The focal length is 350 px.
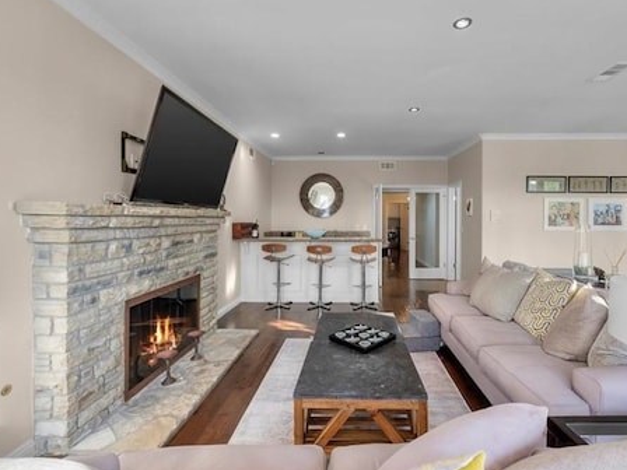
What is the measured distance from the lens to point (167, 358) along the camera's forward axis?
2.81 m

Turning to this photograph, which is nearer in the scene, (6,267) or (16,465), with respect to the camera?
(16,465)

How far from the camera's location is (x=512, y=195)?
482 centimetres

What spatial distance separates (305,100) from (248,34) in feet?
4.28

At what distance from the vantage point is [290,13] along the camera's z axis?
206 centimetres

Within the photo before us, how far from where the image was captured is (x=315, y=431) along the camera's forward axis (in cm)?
216

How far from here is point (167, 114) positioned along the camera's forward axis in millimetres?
2455

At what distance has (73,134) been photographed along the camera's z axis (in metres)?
2.24

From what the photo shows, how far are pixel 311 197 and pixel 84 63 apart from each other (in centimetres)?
505

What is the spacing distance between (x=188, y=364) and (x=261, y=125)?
295 cm

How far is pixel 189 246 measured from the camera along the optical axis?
3479 mm

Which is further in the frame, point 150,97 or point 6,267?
point 150,97

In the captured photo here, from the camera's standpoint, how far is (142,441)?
219 cm

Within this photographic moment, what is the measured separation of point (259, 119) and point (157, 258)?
7.35ft

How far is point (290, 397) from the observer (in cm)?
268

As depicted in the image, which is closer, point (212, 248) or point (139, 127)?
point (139, 127)

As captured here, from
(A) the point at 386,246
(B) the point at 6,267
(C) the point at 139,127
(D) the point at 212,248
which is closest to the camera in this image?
(B) the point at 6,267

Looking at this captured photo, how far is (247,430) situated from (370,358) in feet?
2.94

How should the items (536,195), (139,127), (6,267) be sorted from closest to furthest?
(6,267) → (139,127) → (536,195)

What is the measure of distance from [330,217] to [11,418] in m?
5.60

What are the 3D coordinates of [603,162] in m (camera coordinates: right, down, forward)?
(4.15, -1.03, 4.60)

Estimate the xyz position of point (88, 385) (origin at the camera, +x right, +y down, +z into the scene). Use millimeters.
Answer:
(-1287, 866, 2258)

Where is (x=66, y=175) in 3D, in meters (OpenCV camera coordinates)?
(-1.43, -0.36, 2.22)
